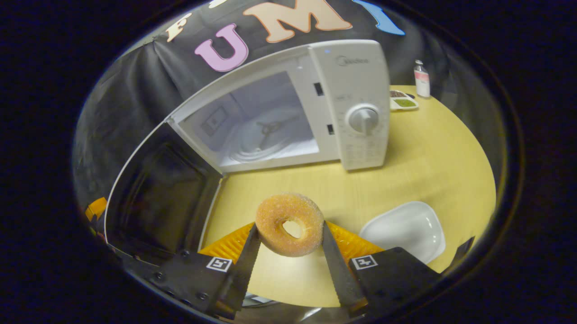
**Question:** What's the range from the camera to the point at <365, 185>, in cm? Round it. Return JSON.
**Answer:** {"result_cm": 24}

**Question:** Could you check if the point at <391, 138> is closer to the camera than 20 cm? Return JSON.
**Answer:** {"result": false}

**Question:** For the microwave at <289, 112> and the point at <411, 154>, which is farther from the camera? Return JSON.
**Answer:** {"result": "microwave at <289, 112>"}

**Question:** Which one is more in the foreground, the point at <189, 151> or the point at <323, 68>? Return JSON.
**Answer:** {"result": "point at <323, 68>"}

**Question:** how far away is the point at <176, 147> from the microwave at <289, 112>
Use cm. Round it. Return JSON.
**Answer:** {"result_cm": 34}

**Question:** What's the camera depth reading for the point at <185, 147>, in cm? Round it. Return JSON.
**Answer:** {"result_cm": 27}

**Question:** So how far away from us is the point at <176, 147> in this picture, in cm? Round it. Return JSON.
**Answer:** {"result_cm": 25}

